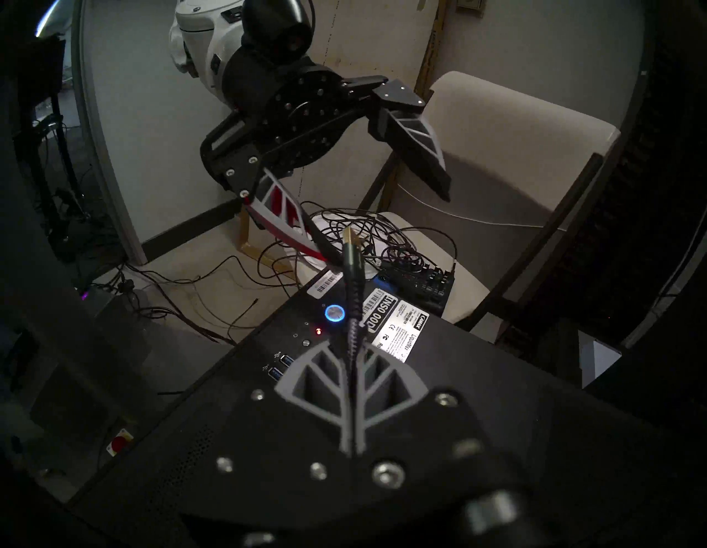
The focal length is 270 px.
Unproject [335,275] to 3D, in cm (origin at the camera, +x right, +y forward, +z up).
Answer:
(-1.5, 27.7, -0.7)

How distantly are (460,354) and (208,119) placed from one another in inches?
53.66

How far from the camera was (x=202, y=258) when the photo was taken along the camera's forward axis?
1.233 m

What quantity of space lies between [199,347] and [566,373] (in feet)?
3.623

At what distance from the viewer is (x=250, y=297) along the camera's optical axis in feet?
3.644

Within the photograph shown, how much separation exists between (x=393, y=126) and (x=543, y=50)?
84.6 centimetres

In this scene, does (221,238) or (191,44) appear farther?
(221,238)

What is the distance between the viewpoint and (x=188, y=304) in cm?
102.9

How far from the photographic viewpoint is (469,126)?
626 millimetres

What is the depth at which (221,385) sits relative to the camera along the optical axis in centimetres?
18.1

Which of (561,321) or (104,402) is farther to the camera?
(561,321)

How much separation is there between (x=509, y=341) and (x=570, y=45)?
1.026 metres

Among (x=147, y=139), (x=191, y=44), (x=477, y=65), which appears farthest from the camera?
(x=147, y=139)

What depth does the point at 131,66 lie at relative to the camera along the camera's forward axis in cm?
71.8

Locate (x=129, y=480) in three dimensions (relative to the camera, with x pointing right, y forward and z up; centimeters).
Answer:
(-13.4, 12.2, -13.0)

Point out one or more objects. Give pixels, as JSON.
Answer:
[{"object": "cable", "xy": [353, 268]}]

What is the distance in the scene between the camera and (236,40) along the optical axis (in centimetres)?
17.1

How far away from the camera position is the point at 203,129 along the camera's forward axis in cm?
111.6
